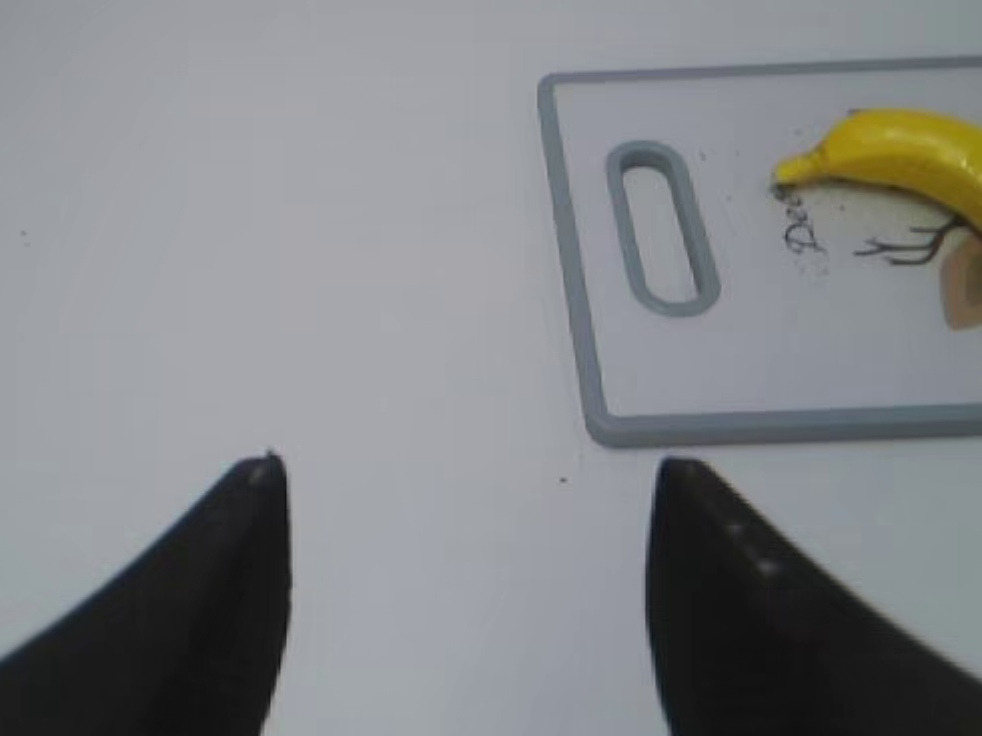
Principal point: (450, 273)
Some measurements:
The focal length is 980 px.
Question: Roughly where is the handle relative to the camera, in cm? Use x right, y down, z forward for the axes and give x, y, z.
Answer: 10.2, -5.9, 49.5

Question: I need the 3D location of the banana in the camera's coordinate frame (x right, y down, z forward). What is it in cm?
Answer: 22.2, -5.1, 44.8

